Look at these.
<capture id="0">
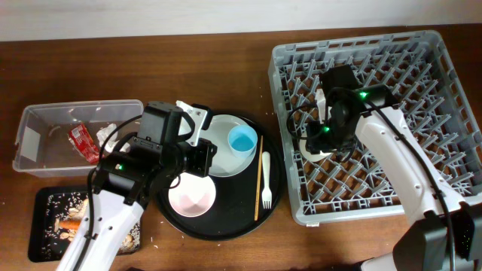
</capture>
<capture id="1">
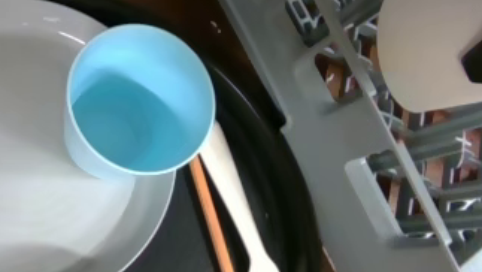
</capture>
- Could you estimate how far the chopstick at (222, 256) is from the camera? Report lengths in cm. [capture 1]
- Looks like 33 centimeters.
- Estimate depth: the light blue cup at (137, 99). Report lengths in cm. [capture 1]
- It's roughly 31 centimeters from the lens.
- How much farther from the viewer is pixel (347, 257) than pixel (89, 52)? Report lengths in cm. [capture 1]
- 11 centimeters.
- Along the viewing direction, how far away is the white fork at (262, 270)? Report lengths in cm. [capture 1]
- It's roughly 33 centimeters from the lens.
